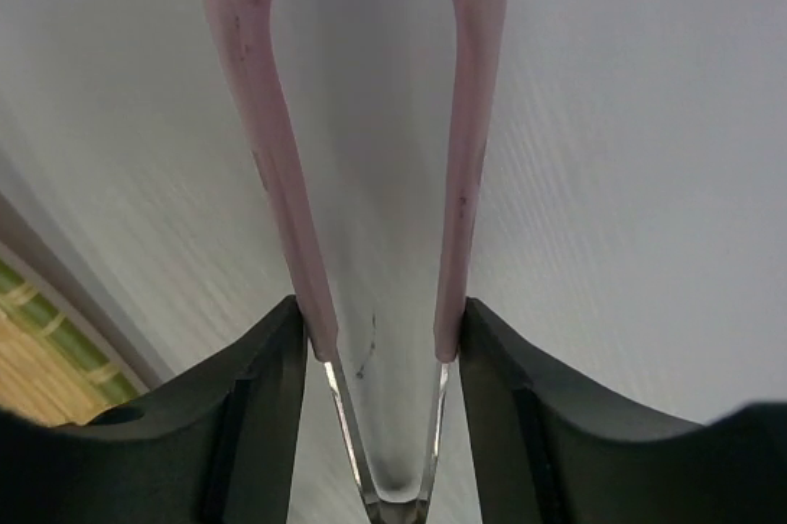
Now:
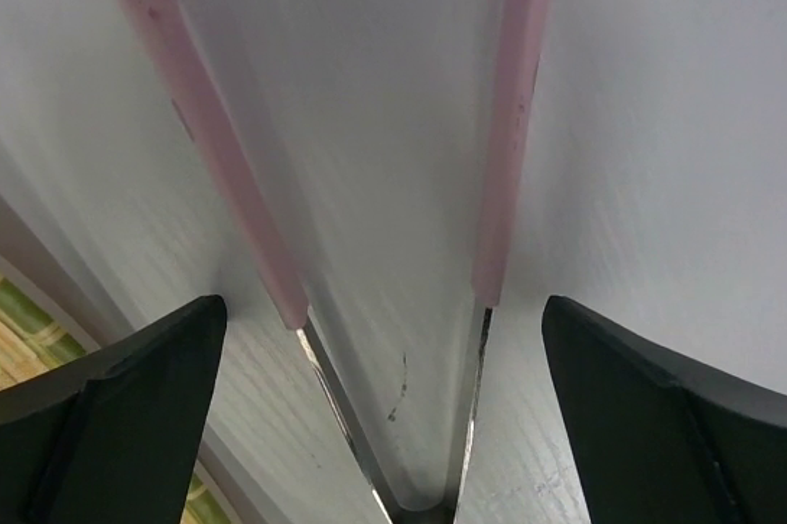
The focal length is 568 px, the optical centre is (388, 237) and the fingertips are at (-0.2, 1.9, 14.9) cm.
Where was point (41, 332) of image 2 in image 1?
[12, 292]
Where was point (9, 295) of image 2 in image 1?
out of view
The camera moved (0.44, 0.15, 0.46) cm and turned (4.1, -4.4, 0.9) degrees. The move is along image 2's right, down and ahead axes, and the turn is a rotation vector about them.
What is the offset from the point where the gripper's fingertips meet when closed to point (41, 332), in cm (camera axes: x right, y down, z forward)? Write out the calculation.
Same point in image 1: (12, 292)
Lens distortion: small
With the camera's turn undone = (12, 292) rotated by (-4.1, 4.4, -0.9) degrees = (70, 335)
Disparity in x = 70 - 41 = 29 px
Pixels from centre = 70 - 388 = -318 px
Depth = (focal length × move right - pixels from centre × move ahead) / disparity = (568 × 0.44 - (-318) × 0.46) / 29 = (249.92 - (-146.28)) / 29 = 396.2 / 29 = 13.7 cm
Right of the camera = (x - centre x) × depth / focal length = (41 - 388) × 13.7 / 568 = -8.4 cm
Down from the camera = (y - centre y) × depth / focal length = (332 - 237) × 13.7 / 568 = 2.3 cm
From the fingertips = (right, down, depth) - fingertips = (-8.4, 2.3, 13.7) - (-0.2, 1.9, 14.9) = (-8.2, 0.4, -1.2) cm
Would closing now pinch that exact spot? no
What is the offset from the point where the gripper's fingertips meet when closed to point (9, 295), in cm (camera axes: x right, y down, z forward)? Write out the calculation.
Same point in image 1: out of view, so can't triangulate
Estimated depth ≈ 13.1 cm
Right of the camera ≈ -8.9 cm
Down from the camera ≈ 1.4 cm
From the fingertips = (right, down, depth) - fingertips = (-8.9, 1.4, 13.1) - (-0.2, 1.9, 14.9) = (-8.7, -0.5, -1.8) cm
Would closing now pinch that exact spot? no
